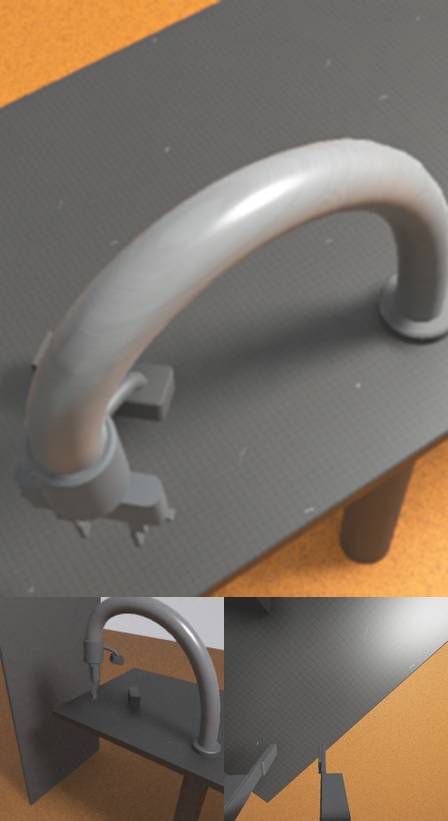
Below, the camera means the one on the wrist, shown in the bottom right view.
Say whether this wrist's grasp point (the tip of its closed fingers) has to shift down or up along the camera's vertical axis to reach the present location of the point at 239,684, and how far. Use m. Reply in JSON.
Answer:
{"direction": "up", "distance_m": 0.079}

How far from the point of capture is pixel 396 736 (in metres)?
1.14

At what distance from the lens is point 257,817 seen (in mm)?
1183

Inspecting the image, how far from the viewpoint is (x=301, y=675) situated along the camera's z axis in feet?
0.70

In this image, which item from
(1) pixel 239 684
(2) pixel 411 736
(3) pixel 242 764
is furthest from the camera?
(2) pixel 411 736

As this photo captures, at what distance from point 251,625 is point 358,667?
16.5 centimetres

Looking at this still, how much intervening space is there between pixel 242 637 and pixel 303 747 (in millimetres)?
192

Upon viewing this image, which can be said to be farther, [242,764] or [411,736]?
[411,736]

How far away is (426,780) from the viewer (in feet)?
4.17

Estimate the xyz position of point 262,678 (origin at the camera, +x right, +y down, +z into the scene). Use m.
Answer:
(-0.112, -0.047, 0.208)

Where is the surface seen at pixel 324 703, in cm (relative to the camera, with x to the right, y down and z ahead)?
(-1.9, -0.8, 22.8)

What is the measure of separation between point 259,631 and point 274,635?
2.0 cm

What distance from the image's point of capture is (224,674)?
0.659ft

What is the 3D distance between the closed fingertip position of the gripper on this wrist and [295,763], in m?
0.12

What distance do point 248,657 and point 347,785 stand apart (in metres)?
1.26

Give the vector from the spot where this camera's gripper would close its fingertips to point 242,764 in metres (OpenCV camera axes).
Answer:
(-0.125, 0.056, 0.092)

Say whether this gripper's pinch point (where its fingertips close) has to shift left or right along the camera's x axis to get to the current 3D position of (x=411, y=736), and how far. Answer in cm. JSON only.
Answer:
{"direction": "right", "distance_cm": 63.1}

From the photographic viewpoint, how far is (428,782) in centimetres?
127.6

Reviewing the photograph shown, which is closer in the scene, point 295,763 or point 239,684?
point 239,684

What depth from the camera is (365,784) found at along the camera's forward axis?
3.993 feet

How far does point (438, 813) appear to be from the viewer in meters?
1.37

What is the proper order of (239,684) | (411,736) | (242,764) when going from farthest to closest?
(411,736) > (242,764) > (239,684)

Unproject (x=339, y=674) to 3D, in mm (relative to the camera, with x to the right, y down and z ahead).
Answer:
(5, -53, 220)

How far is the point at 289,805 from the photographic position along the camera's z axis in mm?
1188

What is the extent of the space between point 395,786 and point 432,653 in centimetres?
133.0

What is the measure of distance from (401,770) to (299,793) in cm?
88.6
